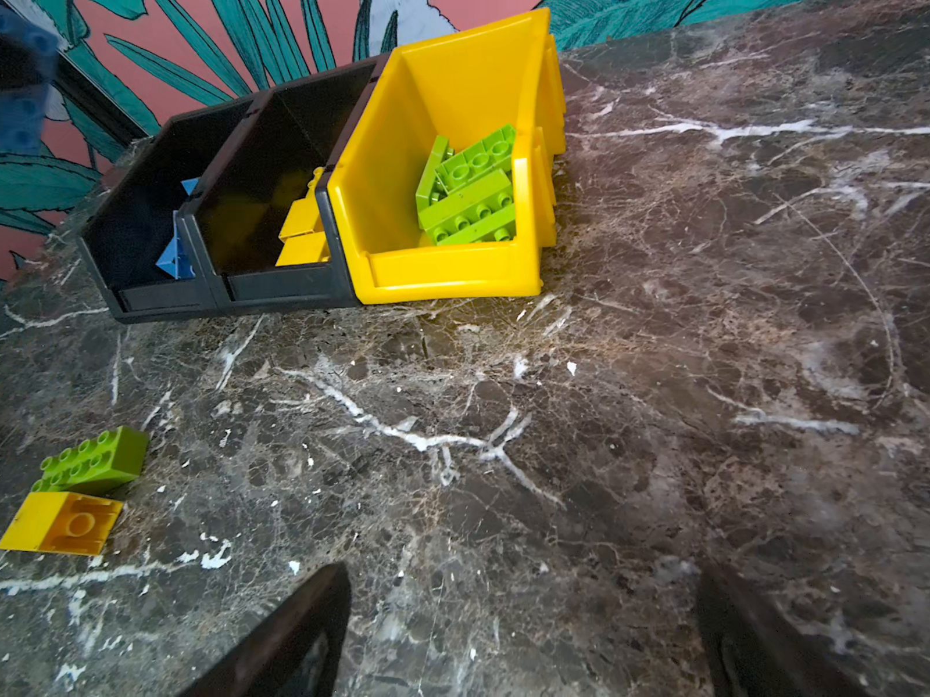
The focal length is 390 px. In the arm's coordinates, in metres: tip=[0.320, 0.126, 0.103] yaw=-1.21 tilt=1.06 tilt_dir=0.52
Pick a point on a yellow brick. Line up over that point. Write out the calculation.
Yellow brick: at (65, 521)
Going straight down, the gripper lands at: (575, 603)
Error right in the image ≈ -0.306 m
Error up in the image ≈ 0.046 m
Image right, in the arm's axes = (cos(yaw), sin(yaw)) = (cos(-1.21), sin(-1.21)) = (0.353, -0.936)
Image up, in the arm's axes = (-sin(yaw), cos(yaw)) = (0.936, 0.353)
Move = error right · image right + error up · image up = -0.306 · (0.353, -0.936) + 0.046 · (0.936, 0.353) = (-0.065, 0.303) m
New position = tip + move = (0.320, 0.126) + (-0.065, 0.303) = (0.255, 0.429) m
Length of the move = √((-0.065)² + 0.303²) = 0.310 m
Lined up before the move (within 0.02 m)? 0.310 ≥ 0.02, so no
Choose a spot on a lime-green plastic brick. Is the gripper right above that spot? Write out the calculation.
Lime-green plastic brick: at (92, 468)
Going straight down, the gripper lands at: (575, 603)
Error right in the image ≈ -0.317 m
Error up in the image ≈ 0.079 m
Image right, in the arm's axes = (cos(yaw), sin(yaw)) = (cos(-1.21), sin(-1.21)) = (0.353, -0.936)
Image up, in the arm's axes = (-sin(yaw), cos(yaw)) = (0.936, 0.353)
Move = error right · image right + error up · image up = -0.317 · (0.353, -0.936) + 0.079 · (0.936, 0.353) = (-0.038, 0.325) m
New position = tip + move = (0.320, 0.126) + (-0.038, 0.325) = (0.282, 0.451) m
Length of the move = √((-0.038)² + 0.325²) = 0.327 m
Lined up (within 0.02 m)? 0.327 ≥ 0.02, so no
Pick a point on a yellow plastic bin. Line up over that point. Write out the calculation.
Yellow plastic bin: at (475, 81)
Going straight down, the gripper lands at: (575, 603)
Error right in the image ≈ -0.037 m
Error up in the image ≈ 0.312 m
Image right, in the arm's axes = (cos(yaw), sin(yaw)) = (cos(-1.21), sin(-1.21)) = (0.353, -0.936)
Image up, in the arm's axes = (-sin(yaw), cos(yaw)) = (0.936, 0.353)
Move = error right · image right + error up · image up = -0.037 · (0.353, -0.936) + 0.312 · (0.936, 0.353) = (0.279, 0.145) m
New position = tip + move = (0.320, 0.126) + (0.279, 0.145) = (0.599, 0.271) m
Length of the move = √(0.279² + 0.145²) = 0.314 m
Lined up before the move (within 0.02 m)? 0.314 ≥ 0.02, so no
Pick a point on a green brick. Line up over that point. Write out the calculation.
Green brick: at (429, 192)
Going straight down, the gripper lands at: (575, 603)
Error right in the image ≈ -0.077 m
Error up in the image ≈ 0.233 m
Image right, in the arm's axes = (cos(yaw), sin(yaw)) = (cos(-1.21), sin(-1.21)) = (0.353, -0.936)
Image up, in the arm's axes = (-sin(yaw), cos(yaw)) = (0.936, 0.353)
Move = error right · image right + error up · image up = -0.077 · (0.353, -0.936) + 0.233 · (0.936, 0.353) = (0.191, 0.154) m
New position = tip + move = (0.320, 0.126) + (0.191, 0.154) = (0.511, 0.280) m
Length of the move = √(0.191² + 0.154²) = 0.245 m
Lined up before the move (within 0.02 m)? 0.245 ≥ 0.02, so no
